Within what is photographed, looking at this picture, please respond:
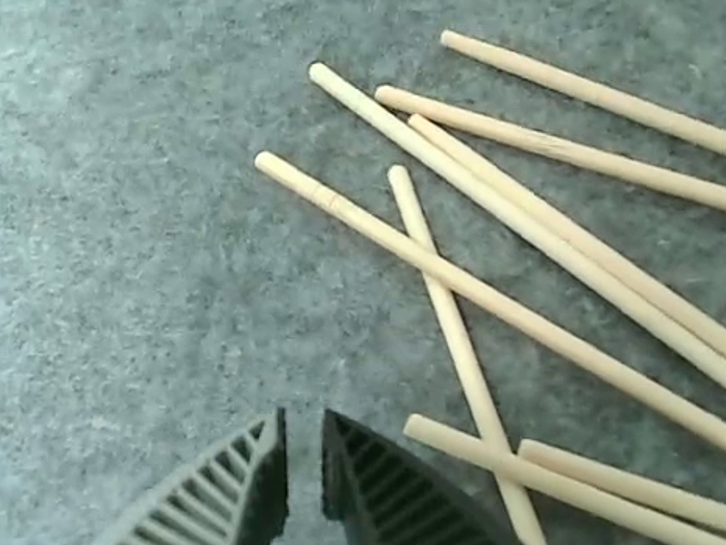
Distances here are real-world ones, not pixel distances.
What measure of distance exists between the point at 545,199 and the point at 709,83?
0.202 feet

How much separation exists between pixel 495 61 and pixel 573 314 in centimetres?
8.0

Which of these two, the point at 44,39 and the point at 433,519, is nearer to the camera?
the point at 433,519

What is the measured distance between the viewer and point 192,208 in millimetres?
200

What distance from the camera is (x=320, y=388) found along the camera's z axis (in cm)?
17.8

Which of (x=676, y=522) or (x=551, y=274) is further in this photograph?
(x=551, y=274)

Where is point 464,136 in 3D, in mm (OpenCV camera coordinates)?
(29, -39, 206)

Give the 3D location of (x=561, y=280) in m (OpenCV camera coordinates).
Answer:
(0.052, 0.002, 0.186)

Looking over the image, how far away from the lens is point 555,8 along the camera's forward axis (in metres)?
0.22

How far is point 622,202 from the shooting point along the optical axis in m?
0.19

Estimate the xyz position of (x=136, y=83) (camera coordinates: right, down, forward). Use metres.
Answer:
(-0.069, -0.058, 0.218)

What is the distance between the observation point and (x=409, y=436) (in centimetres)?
17.1

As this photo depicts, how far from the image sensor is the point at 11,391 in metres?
0.18

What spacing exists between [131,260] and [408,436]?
90 millimetres

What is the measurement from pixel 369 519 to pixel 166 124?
0.490 ft

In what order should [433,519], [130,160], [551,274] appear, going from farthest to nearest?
[130,160], [551,274], [433,519]

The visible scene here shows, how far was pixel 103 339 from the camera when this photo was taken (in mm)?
186

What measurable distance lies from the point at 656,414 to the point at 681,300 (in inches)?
1.16

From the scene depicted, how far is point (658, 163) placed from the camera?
19.9 cm

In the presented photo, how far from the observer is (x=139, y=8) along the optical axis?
0.23 m

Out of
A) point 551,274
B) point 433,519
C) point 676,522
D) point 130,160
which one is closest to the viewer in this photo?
point 433,519

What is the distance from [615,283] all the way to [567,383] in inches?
1.12

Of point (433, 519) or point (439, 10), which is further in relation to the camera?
point (439, 10)
